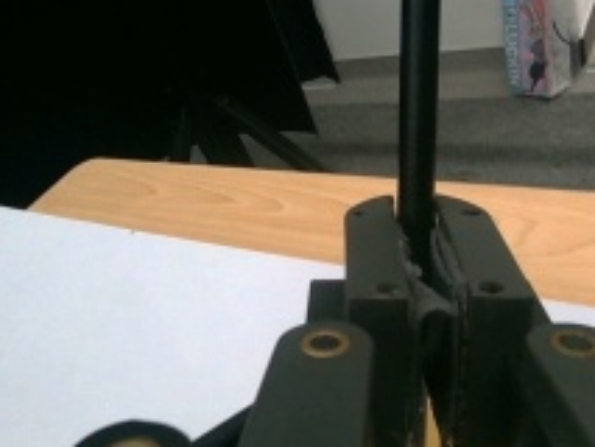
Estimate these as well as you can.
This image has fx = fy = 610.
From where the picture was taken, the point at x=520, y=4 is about 144 centimeters away.
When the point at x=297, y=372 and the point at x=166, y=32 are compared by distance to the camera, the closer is the point at x=297, y=372.
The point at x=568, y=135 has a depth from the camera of 138 centimeters.
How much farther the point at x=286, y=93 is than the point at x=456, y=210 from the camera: 130 centimeters.
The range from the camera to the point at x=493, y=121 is 152 centimeters.
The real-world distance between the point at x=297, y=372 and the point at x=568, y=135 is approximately 147 centimeters.
